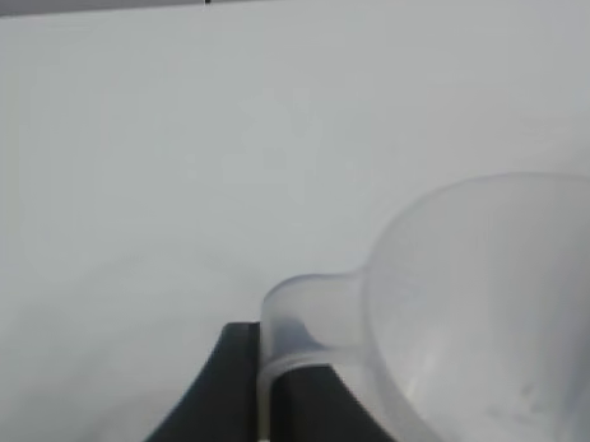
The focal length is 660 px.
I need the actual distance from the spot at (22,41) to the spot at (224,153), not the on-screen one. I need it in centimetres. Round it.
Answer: 15 cm
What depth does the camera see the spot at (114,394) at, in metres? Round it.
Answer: 0.21 m
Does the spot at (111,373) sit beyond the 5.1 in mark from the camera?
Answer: yep
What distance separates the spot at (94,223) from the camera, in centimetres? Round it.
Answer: 27 cm
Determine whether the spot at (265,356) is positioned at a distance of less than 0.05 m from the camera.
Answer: nope
